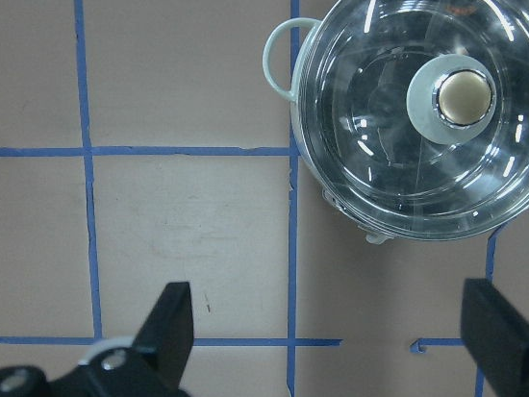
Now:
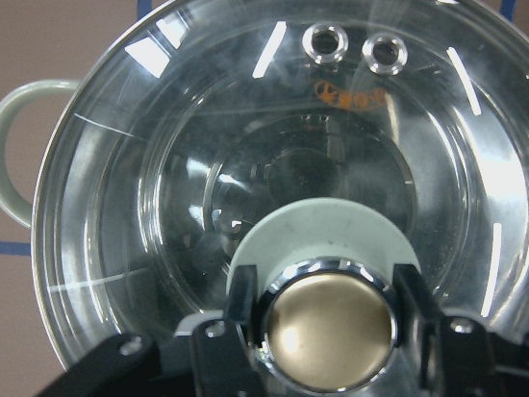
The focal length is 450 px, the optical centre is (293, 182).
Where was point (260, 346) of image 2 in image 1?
[435, 107]
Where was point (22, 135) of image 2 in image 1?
[221, 77]
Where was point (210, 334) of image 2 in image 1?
on the gripper
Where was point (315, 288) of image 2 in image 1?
[458, 79]
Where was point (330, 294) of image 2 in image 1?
[464, 81]
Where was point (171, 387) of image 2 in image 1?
on the gripper
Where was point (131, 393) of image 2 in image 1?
on the gripper
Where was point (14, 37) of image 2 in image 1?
[220, 16]
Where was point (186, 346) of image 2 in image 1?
on the gripper
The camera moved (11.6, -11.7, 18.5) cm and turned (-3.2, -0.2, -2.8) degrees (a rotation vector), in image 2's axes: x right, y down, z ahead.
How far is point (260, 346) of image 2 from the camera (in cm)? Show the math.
In image 1: (435, 107)
Lens distortion: small
Without the rotation = (435, 107) rotated by (3.2, 0.2, 2.8) degrees = (442, 88)
Parallax in y = 88 - 346 = -258 px
Pixels from centre = 88 - 182 = -94 px
Depth = (focal length * move down - pixels from centre * move ahead) / parallax = (450 * (-11.7) - (-94) * 18.5) / (-258) = (-5265 - (-1739)) / (-258) = -3526 / (-258) = 13.7 cm
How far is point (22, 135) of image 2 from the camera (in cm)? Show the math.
In image 1: (221, 77)
Lens distortion: small
Without the rotation = (221, 77) rotated by (3.2, 0.2, 2.8) degrees = (227, 47)
Parallax in x = 227 - 22 = 205 px
Pixels from centre = 227 - 293 = -66 px
Depth = (focal length * move right - pixels from centre * move ahead) / parallax = (450 * 11.6 - (-66) * 18.5) / 205 = (5220 - (-1221)) / 205 = 6441 / 205 = 31.4 cm
